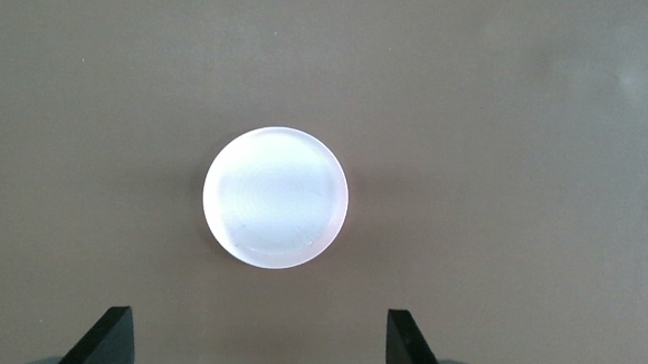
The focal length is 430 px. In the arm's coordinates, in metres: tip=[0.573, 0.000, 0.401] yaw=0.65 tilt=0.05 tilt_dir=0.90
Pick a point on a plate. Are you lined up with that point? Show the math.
Plate: pixel (274, 185)
Spot straight below the gripper: (267, 177)
Gap right in the picture ≈ 0.009 m
Gap up in the picture ≈ -0.012 m
Picture right, in the arm's axes = (cos(yaw), sin(yaw)) = (cos(0.65), sin(0.65)) = (0.796, 0.605)
Picture up, in the arm's axes = (-sin(yaw), cos(yaw)) = (-0.605, 0.796)
Move = gap right × picture right + gap up × picture up = 0.009 × (0.796, 0.605) + (-0.012) × (-0.605, 0.796) = (0.014, -0.004) m
New position = tip + move = (0.573, 0.000) + (0.014, -0.004) = (0.587, -0.004) m
Distance to move = √(0.014² + (-0.004)²) = 0.015 m
Lined up (within 0.02 m)? 0.015 < 0.02, so yes
